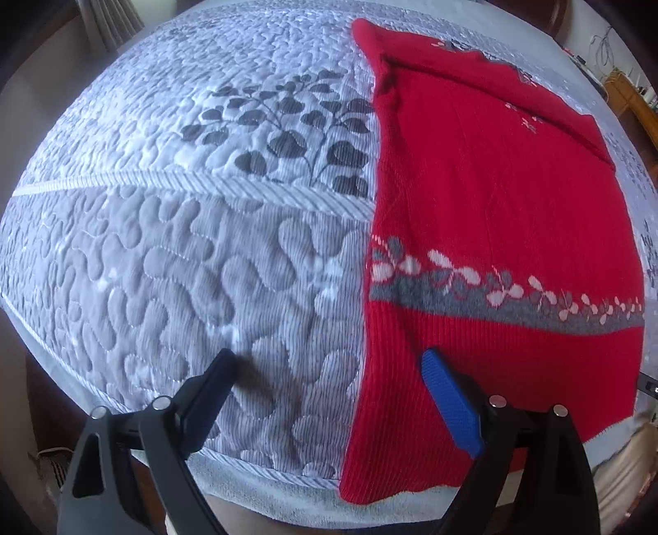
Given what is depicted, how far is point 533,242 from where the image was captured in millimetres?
144

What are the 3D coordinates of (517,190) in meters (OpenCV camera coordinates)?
(0.160, -0.076, 0.159)

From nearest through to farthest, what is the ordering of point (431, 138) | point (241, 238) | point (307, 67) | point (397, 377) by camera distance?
1. point (397, 377)
2. point (241, 238)
3. point (431, 138)
4. point (307, 67)

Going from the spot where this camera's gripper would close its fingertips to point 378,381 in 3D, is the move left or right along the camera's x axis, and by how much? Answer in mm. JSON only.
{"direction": "right", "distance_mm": 26}

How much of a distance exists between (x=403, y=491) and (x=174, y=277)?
0.604 feet

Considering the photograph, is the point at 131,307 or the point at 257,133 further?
the point at 257,133

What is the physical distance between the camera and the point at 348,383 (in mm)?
124

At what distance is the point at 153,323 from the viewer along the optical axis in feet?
0.426

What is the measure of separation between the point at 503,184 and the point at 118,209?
317 millimetres

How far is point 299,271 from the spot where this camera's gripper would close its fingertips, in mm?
43

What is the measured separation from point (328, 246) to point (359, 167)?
0.208ft

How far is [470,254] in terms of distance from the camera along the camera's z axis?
140 millimetres

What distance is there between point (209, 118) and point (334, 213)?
14.6 cm

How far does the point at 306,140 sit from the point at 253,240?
0.281 feet

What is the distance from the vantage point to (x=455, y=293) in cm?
13.6

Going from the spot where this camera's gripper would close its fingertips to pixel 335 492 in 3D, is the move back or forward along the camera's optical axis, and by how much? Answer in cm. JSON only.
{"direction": "back", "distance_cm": 2.2}

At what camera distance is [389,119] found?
0.567 ft

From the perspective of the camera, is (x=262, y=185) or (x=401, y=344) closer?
(x=401, y=344)

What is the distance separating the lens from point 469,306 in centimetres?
13.4

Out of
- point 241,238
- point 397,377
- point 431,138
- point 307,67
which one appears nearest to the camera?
point 397,377

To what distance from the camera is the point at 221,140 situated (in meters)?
0.162

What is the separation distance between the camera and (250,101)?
0.566 ft

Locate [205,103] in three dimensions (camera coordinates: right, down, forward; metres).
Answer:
(-0.114, -0.166, 0.172)

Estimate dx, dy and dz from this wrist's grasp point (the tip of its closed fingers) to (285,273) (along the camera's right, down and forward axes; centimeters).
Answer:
(-2.3, -3.9, 0.7)

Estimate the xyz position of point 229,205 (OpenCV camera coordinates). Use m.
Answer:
(-0.063, -0.048, 0.148)

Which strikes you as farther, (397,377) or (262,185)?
(262,185)

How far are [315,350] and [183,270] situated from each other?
93 mm
